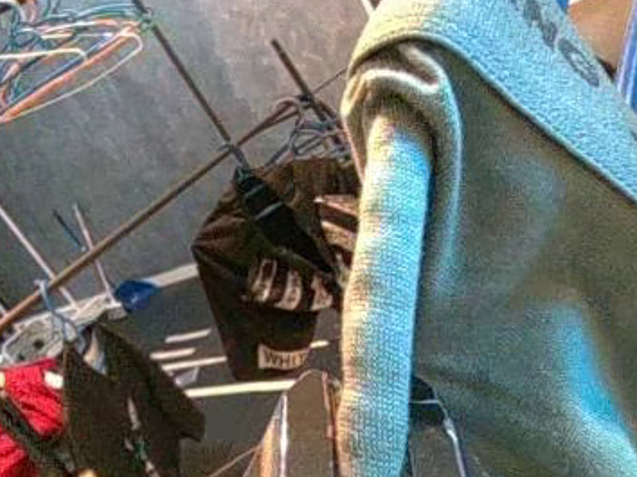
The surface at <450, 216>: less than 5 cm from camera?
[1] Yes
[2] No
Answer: 2
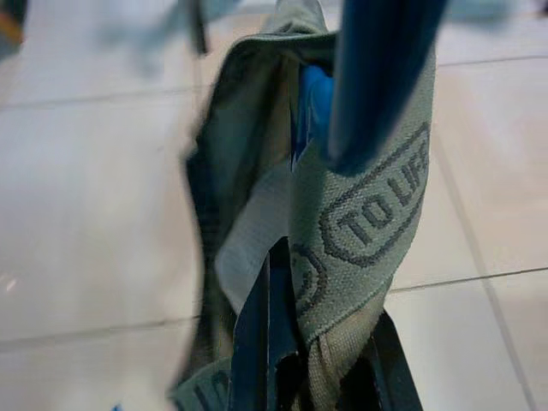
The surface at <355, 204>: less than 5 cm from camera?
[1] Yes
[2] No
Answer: 2
